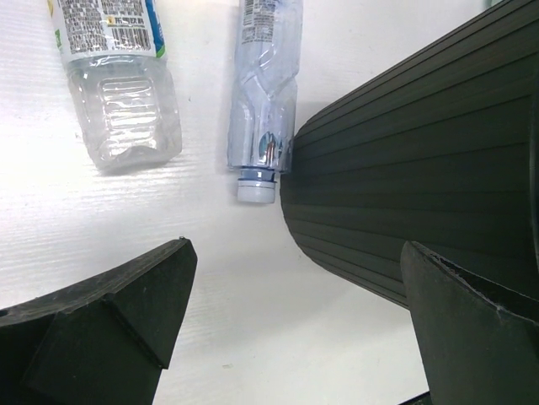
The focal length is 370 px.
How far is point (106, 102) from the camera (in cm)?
23.5
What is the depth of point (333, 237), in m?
0.259
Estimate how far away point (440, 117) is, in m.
0.162
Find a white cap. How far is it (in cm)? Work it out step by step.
Pixel: (257, 191)
Edge pixels: (237, 190), (274, 193)
Apparent span = √((274 - 237)² + (193 - 190)²) = 37 px
True span ≈ 3.1 cm
Distance = focal length × true span / apparent span = 370 × 3.1 / 37 = 31.0 cm
